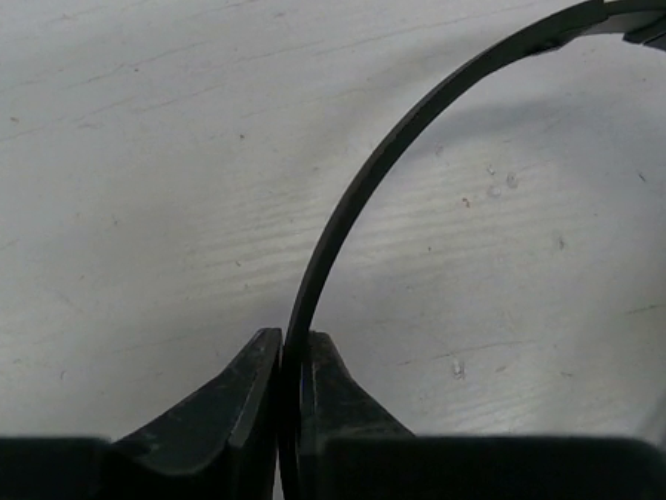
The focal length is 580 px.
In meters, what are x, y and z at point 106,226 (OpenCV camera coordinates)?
(-0.067, -0.007, 0.169)

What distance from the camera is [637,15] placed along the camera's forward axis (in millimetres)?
113

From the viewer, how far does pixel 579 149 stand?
0.567 ft

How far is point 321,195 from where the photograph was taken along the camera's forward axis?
0.17 m

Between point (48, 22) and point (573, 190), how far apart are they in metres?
0.16

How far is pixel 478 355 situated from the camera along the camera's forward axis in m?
0.17

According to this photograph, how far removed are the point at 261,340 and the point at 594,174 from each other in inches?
4.30

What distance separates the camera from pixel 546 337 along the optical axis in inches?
6.64

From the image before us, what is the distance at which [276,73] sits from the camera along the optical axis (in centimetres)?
17.3

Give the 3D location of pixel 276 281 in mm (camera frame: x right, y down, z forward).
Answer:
(-16, 9, 169)

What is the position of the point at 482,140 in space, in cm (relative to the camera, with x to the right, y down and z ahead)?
(4.3, -3.2, 17.2)

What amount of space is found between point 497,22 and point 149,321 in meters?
0.13

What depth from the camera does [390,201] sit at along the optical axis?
0.17m

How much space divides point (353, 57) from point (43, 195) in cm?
10.0

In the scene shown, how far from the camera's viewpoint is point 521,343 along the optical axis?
168 mm

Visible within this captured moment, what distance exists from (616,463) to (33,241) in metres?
0.17

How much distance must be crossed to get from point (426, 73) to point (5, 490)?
0.535 ft

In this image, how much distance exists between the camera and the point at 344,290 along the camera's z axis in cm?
16.9
